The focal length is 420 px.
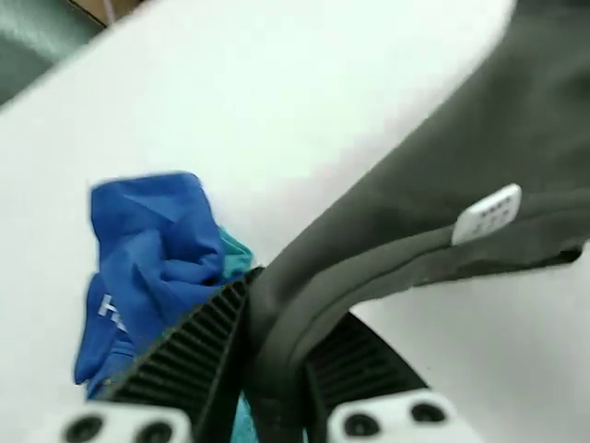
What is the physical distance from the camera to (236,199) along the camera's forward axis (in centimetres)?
38.0

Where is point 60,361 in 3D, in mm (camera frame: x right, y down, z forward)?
(-232, 138, 413)

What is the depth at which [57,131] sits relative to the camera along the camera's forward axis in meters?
0.477

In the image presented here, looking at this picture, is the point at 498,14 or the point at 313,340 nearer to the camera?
the point at 313,340

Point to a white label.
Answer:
(488, 215)

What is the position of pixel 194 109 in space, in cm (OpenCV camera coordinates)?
(-10.0, -11.1, 41.5)

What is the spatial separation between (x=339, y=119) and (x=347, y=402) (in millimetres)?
306

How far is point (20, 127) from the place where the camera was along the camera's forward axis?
0.499 m

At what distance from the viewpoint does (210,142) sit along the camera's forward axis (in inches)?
15.77

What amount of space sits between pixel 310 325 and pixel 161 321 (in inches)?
10.12

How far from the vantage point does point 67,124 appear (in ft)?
1.552

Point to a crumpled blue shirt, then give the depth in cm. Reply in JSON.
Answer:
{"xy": [148, 259], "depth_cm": 33.2}

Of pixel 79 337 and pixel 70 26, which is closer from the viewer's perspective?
pixel 79 337

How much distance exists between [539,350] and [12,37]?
1.054 metres

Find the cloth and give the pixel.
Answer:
[442,157]

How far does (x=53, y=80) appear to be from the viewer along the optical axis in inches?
19.53

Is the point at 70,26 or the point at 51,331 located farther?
the point at 70,26

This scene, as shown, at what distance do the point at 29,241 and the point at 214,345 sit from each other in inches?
17.83

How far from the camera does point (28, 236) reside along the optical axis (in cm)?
46.2

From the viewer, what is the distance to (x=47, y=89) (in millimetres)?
497
